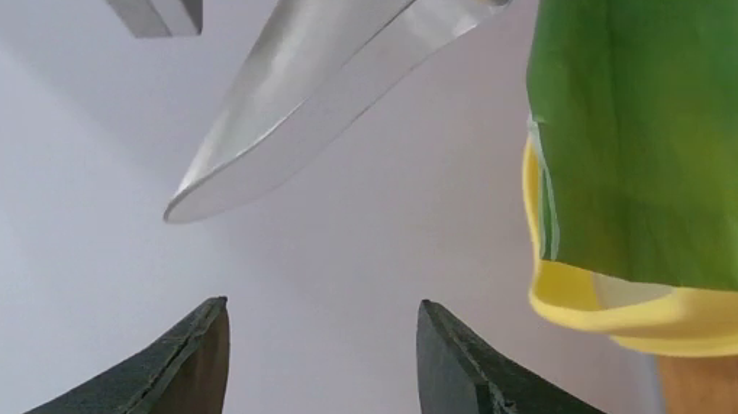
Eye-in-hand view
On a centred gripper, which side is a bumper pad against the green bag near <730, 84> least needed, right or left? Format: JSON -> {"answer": "left"}
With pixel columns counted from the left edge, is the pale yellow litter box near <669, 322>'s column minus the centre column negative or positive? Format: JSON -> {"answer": "positive"}
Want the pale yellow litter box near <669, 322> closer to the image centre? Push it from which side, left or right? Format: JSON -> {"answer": "right"}
